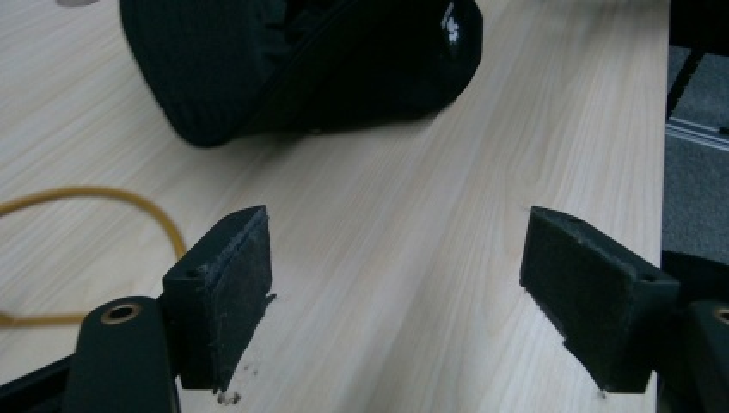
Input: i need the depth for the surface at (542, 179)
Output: ~0.221 m
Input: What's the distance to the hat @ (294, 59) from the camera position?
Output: ~0.168 m
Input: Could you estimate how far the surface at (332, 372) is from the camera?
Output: ~0.163 m
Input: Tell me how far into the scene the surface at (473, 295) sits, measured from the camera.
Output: ~0.182 m
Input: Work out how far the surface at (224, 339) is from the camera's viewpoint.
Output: ~0.072 m
